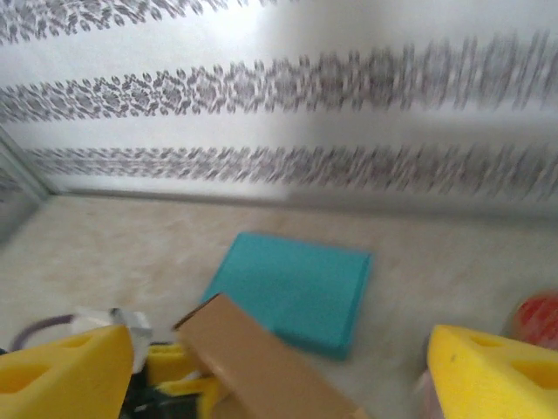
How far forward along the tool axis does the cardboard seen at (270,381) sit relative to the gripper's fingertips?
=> 96 mm from the fingertips.
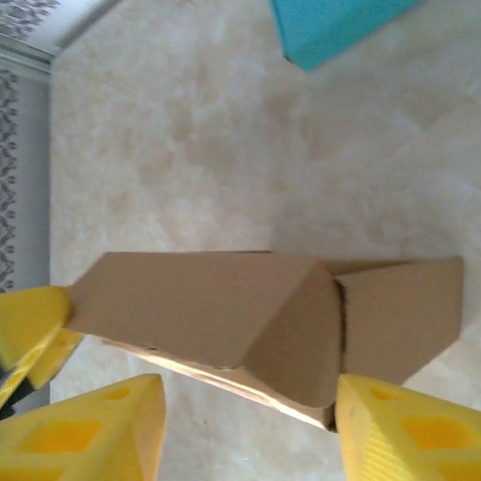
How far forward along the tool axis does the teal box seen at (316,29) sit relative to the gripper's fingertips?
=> 250 mm from the fingertips.
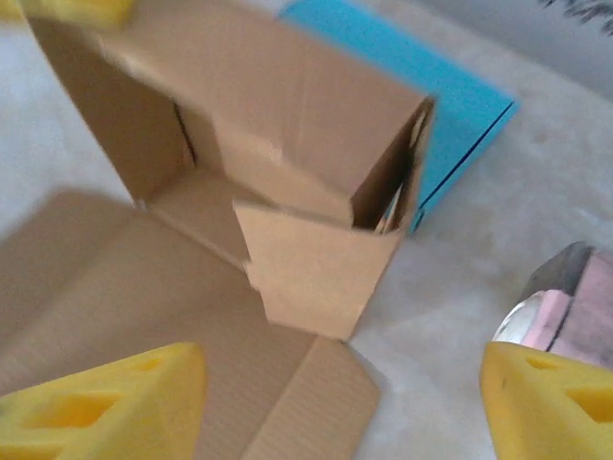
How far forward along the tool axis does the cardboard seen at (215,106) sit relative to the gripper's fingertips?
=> 71 mm from the fingertips.
